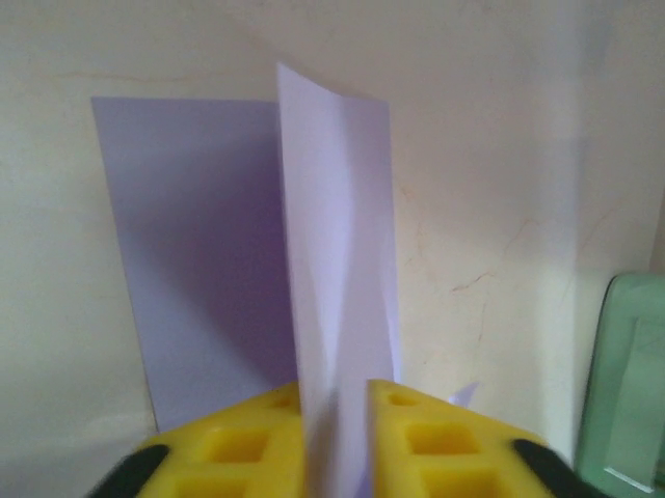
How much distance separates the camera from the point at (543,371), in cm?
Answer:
30.3 centimetres
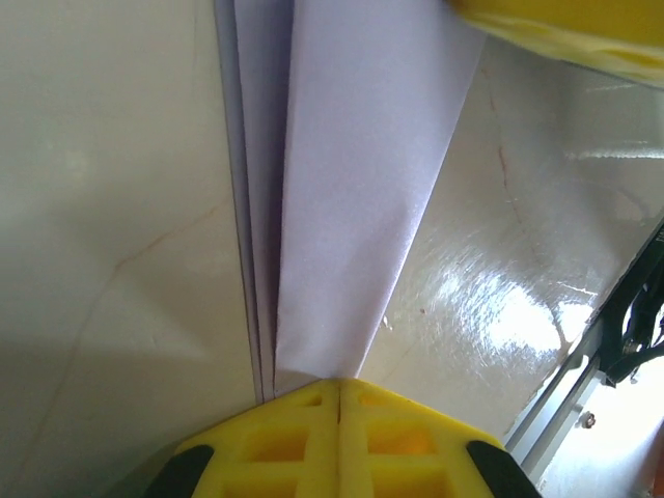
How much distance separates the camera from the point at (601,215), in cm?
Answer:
19.1 centimetres
